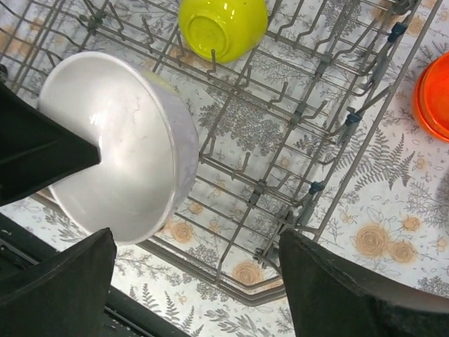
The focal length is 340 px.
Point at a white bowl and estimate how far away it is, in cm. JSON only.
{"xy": [104, 98], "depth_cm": 21.9}
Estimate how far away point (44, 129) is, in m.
0.211
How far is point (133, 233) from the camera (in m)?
0.210
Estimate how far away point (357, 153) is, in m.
0.421
